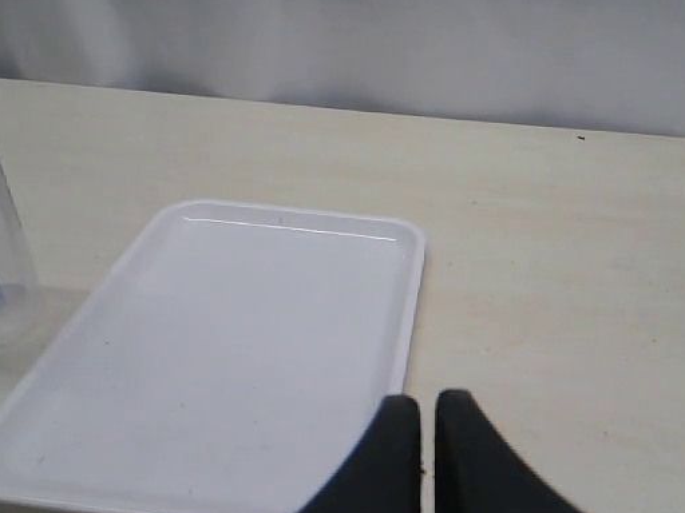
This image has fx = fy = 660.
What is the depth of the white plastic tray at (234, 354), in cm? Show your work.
Physical size: about 20.7 cm
Opposite edges: (54, 343), (401, 387)
Size in the image = sqrt((401 - 54)^2 + (387 - 343)^2) = 350 px
Distance = focal length * physical size / size in the image = 660 * 20.7 / 350 = 39.0 cm
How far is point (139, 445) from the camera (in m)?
0.345
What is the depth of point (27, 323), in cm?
41.0
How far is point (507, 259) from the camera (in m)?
0.495
